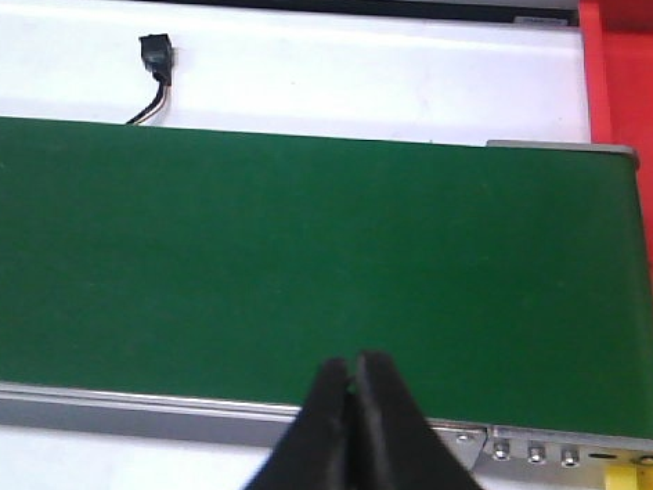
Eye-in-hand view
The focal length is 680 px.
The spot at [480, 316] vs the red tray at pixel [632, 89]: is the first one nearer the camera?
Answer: yes
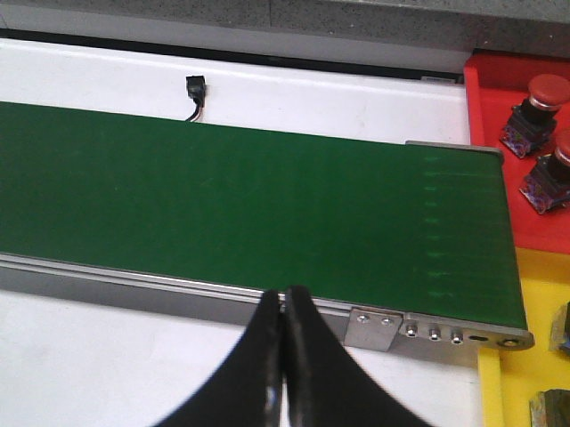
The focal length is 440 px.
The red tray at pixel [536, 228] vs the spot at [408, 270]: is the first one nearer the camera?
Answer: no
